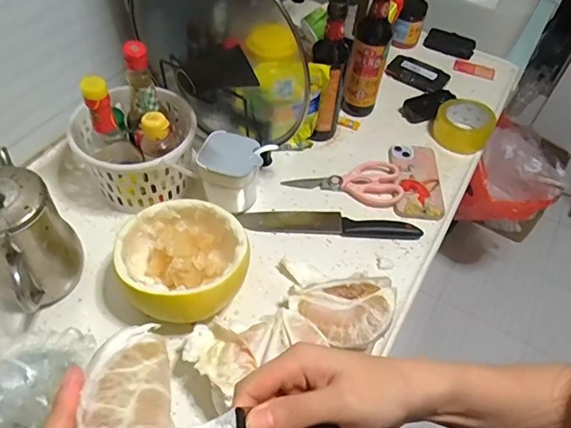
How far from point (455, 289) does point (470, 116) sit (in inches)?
34.01

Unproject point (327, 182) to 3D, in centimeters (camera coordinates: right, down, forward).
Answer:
(6.9, -5.2, 77.5)

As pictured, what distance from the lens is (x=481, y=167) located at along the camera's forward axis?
124.1 centimetres

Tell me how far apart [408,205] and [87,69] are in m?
0.539

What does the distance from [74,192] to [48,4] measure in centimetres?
26.8

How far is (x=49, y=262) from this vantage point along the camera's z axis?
22.70 inches

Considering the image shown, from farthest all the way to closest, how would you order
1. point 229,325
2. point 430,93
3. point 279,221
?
point 430,93 → point 279,221 → point 229,325

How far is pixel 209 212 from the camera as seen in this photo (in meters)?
0.629

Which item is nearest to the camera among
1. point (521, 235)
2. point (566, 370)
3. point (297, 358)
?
point (297, 358)

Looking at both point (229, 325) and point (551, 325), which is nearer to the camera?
point (229, 325)

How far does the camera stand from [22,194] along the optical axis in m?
0.517

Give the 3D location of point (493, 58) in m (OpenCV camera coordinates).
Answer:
(0.463, -0.347, 1.044)

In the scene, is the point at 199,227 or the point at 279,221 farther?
the point at 279,221

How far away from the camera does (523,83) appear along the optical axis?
177.5cm

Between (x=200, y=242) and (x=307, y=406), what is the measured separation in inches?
15.65

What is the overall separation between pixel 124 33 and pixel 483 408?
0.705 m

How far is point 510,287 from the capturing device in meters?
1.616

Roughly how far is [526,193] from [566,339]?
0.640m

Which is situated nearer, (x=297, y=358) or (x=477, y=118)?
(x=297, y=358)

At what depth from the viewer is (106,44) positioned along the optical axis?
0.715 meters

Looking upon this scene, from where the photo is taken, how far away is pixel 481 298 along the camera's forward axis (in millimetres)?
1579

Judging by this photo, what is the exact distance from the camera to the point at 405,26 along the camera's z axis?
1.009 metres

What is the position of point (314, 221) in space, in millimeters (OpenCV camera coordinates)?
(46, 12, 730)
